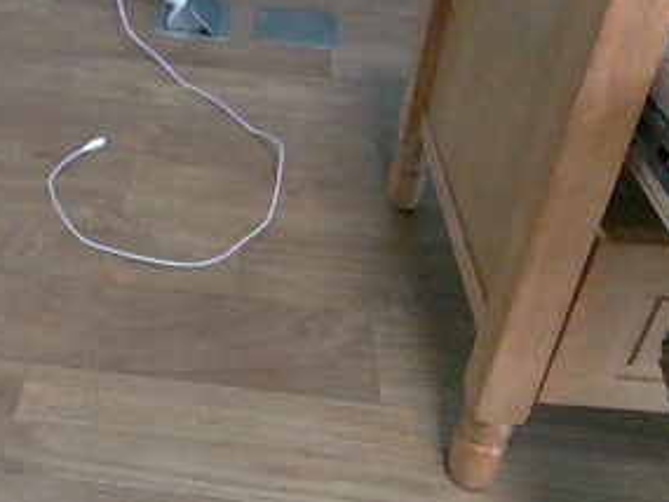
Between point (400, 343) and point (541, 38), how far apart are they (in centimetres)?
37.7

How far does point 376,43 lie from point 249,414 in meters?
0.754

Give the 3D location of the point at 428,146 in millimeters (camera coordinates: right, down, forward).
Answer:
(90, -104, 942)

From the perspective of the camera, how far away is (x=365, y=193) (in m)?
1.090

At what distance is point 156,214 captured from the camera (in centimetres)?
100.9

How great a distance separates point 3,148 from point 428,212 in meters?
0.500

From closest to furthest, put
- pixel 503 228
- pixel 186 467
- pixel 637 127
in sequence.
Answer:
pixel 637 127, pixel 503 228, pixel 186 467

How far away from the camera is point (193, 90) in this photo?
1.233 metres

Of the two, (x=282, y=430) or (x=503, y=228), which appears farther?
(x=282, y=430)

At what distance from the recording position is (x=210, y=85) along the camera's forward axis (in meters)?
1.250

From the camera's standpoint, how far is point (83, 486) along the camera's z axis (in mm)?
727

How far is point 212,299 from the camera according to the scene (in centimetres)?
91.8

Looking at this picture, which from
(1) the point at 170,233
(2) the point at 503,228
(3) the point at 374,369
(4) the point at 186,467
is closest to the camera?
(2) the point at 503,228

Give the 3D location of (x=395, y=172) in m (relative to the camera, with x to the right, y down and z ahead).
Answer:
(0.064, -0.087, 1.047)

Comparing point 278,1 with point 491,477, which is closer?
point 491,477

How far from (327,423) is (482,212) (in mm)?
223

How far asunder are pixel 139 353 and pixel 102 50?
0.608 meters

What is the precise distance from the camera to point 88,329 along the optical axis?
33.96 inches

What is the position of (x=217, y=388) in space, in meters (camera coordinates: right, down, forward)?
(-0.104, 0.119, 0.829)

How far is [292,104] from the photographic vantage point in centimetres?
123.4

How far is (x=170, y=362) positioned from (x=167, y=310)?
70 mm

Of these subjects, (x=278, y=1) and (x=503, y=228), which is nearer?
(x=503, y=228)

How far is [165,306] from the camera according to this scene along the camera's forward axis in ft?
2.951
